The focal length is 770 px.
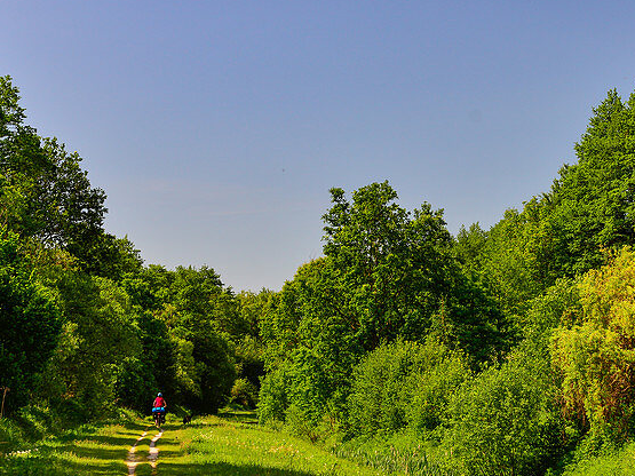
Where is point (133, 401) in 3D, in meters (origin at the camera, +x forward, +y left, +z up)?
(65.88, 15.70, -13.97)

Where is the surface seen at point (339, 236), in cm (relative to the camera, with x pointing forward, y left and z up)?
(5030, -147, 10)

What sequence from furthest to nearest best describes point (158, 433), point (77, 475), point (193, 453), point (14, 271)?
1. point (158, 433)
2. point (14, 271)
3. point (193, 453)
4. point (77, 475)

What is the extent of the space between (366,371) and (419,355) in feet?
14.1

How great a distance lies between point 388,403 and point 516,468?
1282 centimetres

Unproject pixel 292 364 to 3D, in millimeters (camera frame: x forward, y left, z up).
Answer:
(62459, 2007, -10343)

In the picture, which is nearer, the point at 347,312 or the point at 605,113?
the point at 347,312

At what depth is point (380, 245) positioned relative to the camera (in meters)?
50.0

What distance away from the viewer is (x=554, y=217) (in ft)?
199

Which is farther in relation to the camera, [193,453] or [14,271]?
[14,271]

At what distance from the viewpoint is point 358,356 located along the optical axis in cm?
4881

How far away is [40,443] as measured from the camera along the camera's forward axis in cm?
3093

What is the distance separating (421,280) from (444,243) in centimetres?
361

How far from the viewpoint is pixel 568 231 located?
193 feet

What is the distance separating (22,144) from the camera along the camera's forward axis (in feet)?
82.6

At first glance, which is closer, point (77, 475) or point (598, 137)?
point (77, 475)

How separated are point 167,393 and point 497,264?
110ft

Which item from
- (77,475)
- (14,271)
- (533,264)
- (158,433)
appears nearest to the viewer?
(77,475)

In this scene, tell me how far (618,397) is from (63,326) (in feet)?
94.2

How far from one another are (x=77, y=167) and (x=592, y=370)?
38.3 meters

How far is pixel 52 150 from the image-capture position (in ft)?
161

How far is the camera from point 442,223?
50.0 m

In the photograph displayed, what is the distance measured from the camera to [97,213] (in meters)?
55.1
